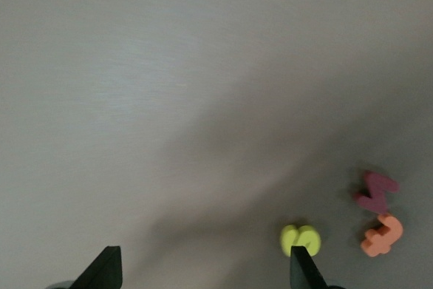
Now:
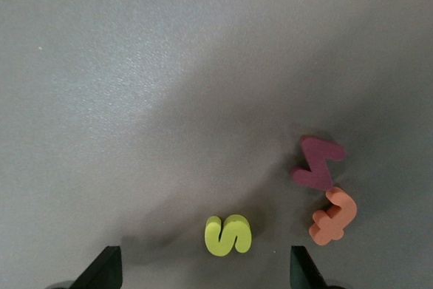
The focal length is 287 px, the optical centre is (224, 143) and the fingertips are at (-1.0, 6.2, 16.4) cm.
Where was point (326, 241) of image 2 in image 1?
[376, 253]
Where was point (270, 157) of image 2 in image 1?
[337, 184]
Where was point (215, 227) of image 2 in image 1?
[293, 234]
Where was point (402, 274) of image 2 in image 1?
out of view
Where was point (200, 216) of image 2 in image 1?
[278, 223]
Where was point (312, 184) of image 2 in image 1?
[370, 208]
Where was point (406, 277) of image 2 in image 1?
out of view
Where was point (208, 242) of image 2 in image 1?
[284, 245]
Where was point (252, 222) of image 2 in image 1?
[320, 232]
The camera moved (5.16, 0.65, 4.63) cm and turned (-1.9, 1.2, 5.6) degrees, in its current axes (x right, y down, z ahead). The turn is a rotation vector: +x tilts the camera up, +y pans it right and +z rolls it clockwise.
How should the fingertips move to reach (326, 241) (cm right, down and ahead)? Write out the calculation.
Same point in image 1: (376, 253)
Lens distortion: small
Corrected for the turn = (376, 253) rotated by (1.9, -1.2, -5.6) degrees = (376, 226)
Disparity in x = 376 - 326 = 50 px
Pixels from centre = 376 - 224 = 152 px
Depth = (focal length * move right - pixels from centre * move ahead) / disparity = (287 * 5.16 - 152 * 4.63) / 50 = (1480.92 - 703.76) / 50 = 777.16 / 50 = 15.5 cm
Right of the camera = (x - centre x) * depth / focal length = (326 - 224) * 15.5 / 287 = 5.5 cm
Down from the camera = (y - centre y) * depth / focal length = (241 - 143) * 15.5 / 287 = 5.3 cm
Offset = (right, down, depth) - fingertips = (5.5, 5.3, 15.5) - (-1.0, 6.2, 16.4) = (6.5, -0.9, -0.9) cm
Between the fingers? no
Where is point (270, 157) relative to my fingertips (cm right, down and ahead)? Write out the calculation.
Same point in image 1: (337, 184)
Lens distortion: small
Corrected for the turn = (337, 184) rotated by (1.9, -1.2, -5.6) degrees = (333, 163)
Disparity in x = 333 - 270 = 63 px
Pixels from centre = 333 - 224 = 109 px
Depth = (focal length * move right - pixels from centre * move ahead) / disparity = (287 * 5.16 - 109 * 4.63) / 63 = (1480.92 - 504.67) / 63 = 976.25 / 63 = 15.5 cm
Right of the camera = (x - centre x) * depth / focal length = (270 - 224) * 15.5 / 287 = 2.5 cm
Down from the camera = (y - centre y) * depth / focal length = (157 - 143) * 15.5 / 287 = 0.8 cm
Offset = (right, down, depth) - fingertips = (2.5, 0.8, 15.5) - (-1.0, 6.2, 16.4) = (3.5, -5.4, -0.9) cm
Between the fingers? no
